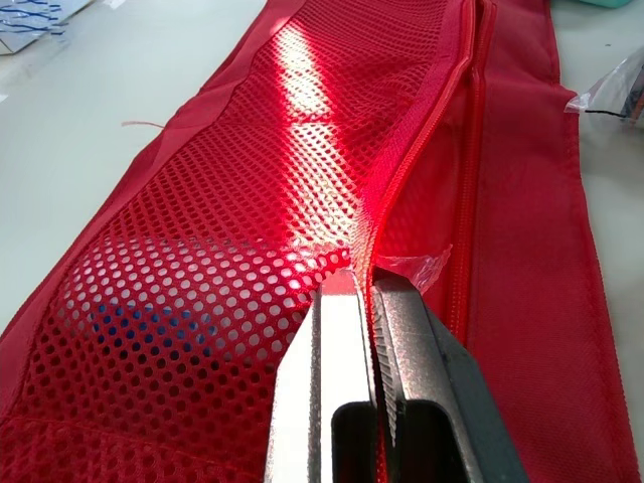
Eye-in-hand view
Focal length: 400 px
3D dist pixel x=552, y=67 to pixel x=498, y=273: 115 millimetres
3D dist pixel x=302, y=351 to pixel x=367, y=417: 16 millimetres
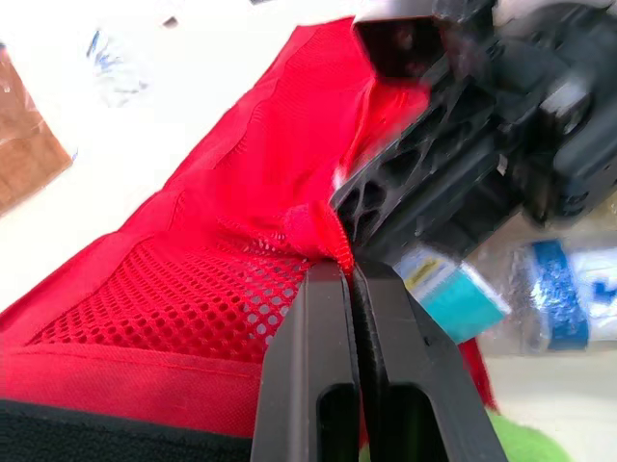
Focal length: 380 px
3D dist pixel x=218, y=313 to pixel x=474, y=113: 91 millimetres
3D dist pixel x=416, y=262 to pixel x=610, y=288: 64 millimetres
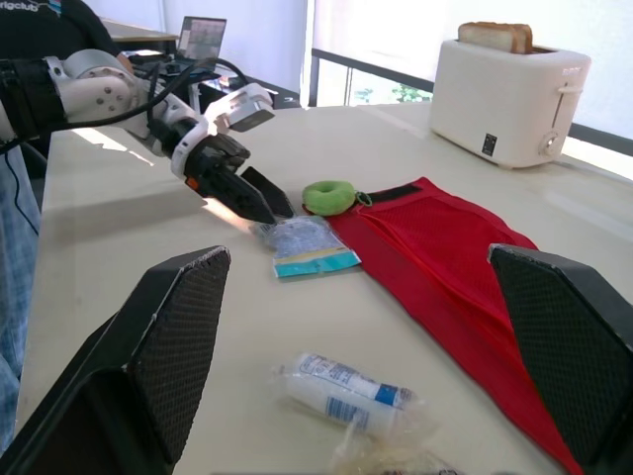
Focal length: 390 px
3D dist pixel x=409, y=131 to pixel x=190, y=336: 690 millimetres
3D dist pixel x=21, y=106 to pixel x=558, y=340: 398 millimetres
